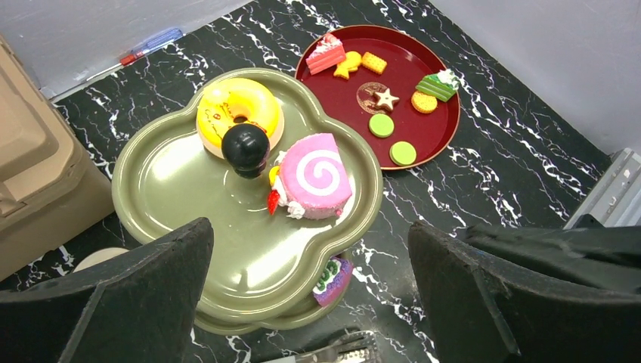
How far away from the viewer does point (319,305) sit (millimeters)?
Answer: Close to 328 millimeters.
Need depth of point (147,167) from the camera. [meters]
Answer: Somewhere near 0.253 meters.
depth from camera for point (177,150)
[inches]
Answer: The camera is 10.3 inches from point (177,150).
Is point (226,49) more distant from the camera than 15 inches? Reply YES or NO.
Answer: YES
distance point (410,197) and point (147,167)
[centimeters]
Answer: Looks like 41.1 centimeters.
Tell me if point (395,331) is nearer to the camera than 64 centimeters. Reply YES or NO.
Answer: YES
